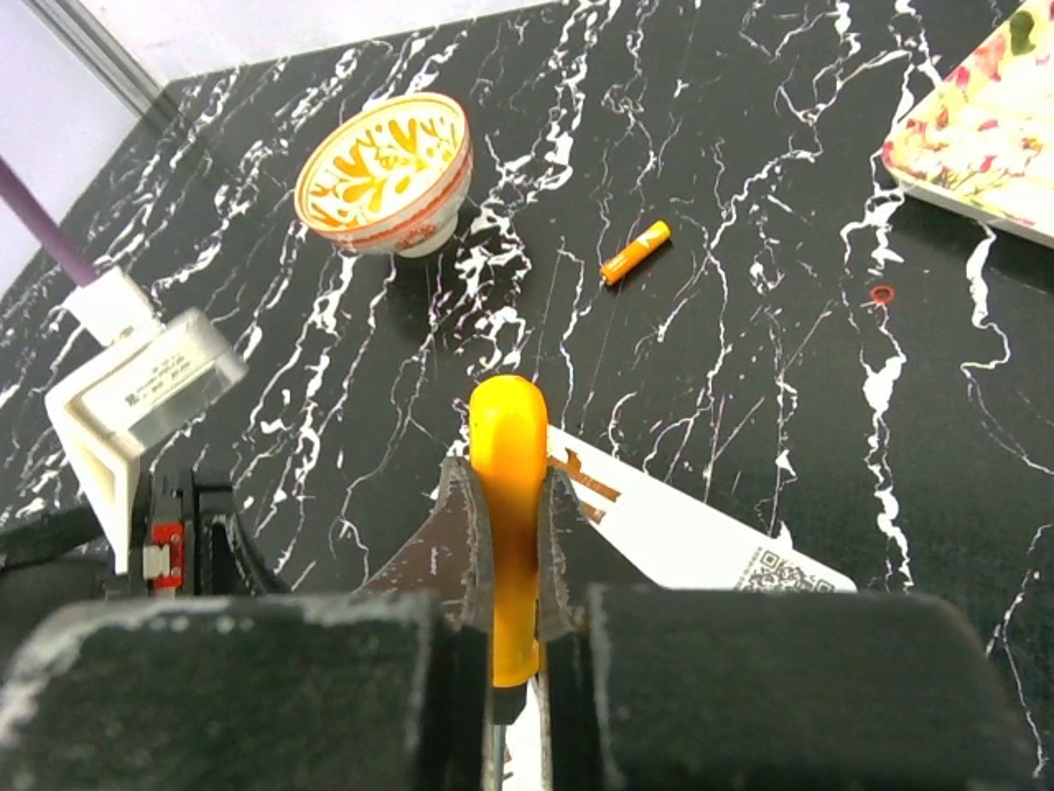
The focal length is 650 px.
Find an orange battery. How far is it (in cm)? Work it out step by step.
Location: (656, 234)
Edge pixels: (603, 279), (666, 226)
Size in pixels = √((666 − 603)² + (279 − 226)²) = 82 px
Actual size ≈ 4.4 cm
Depth = focal length × actual size ÷ size in pixels = 650 × 4.4 ÷ 82 = 34.9 cm
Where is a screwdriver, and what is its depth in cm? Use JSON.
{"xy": [506, 404], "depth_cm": 12.9}
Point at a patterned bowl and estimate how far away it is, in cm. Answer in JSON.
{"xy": [382, 188], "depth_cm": 42.7}
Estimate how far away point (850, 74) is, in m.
0.364
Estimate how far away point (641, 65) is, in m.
0.435
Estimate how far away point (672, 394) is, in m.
0.300
